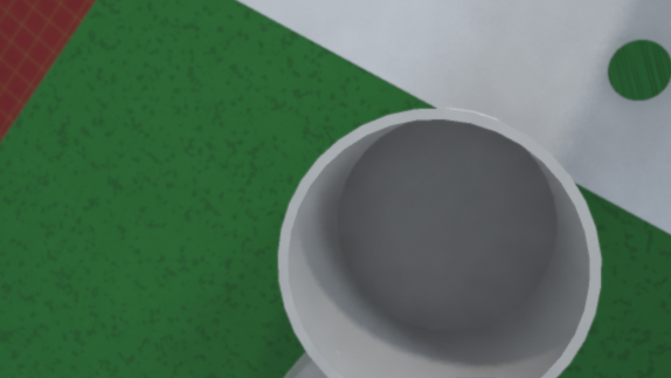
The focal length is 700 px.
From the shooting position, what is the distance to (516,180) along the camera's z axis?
10.47 inches

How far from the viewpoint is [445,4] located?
0.878 feet

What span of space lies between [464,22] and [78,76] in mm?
163

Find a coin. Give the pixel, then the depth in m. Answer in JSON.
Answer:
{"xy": [640, 70], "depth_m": 0.255}

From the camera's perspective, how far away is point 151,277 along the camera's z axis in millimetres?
305

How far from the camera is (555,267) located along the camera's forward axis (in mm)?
252

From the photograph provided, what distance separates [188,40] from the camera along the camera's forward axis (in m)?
0.29

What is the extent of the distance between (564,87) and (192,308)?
17.7 centimetres

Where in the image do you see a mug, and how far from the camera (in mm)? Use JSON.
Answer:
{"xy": [437, 260], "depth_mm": 275}

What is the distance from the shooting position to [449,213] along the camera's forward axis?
0.27m

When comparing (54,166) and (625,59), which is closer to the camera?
(625,59)

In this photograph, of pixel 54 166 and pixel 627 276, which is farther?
pixel 54 166

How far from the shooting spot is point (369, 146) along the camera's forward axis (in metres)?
0.28

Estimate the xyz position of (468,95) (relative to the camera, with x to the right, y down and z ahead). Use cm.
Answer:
(5.1, -3.6, 27.0)

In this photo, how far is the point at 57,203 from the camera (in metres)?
0.31

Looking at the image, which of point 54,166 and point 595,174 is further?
point 54,166

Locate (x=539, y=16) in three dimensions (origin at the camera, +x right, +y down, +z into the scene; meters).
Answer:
(0.076, -0.064, 0.262)

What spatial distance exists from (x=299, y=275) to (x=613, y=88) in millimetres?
136

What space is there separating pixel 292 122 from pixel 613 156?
124 millimetres
